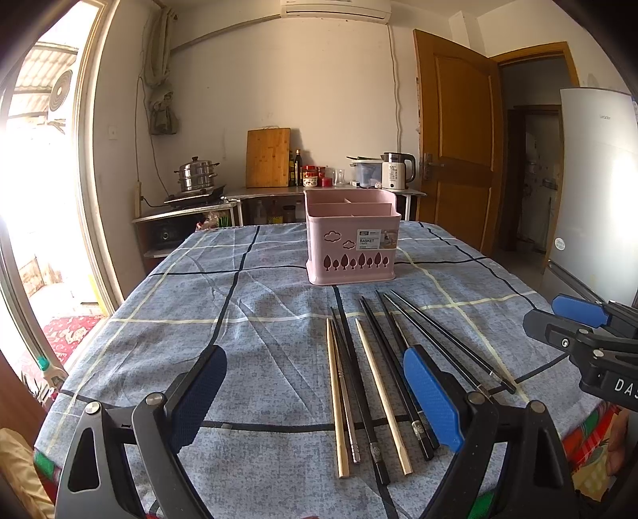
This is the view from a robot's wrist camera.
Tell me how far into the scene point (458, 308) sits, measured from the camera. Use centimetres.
Around 31.4 cm.

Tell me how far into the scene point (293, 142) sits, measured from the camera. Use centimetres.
Around 156.7 cm.

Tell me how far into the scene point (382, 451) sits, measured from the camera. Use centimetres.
Around 15.1 cm.

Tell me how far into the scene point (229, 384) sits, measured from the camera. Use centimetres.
Around 21.3 cm.

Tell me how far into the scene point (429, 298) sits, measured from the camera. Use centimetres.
Around 33.9 cm.

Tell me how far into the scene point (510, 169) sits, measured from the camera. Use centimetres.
Around 204.8 cm.

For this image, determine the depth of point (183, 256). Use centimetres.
I'd estimate 51.4 cm.

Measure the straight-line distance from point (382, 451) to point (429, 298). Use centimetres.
They're about 24.6 cm apart.

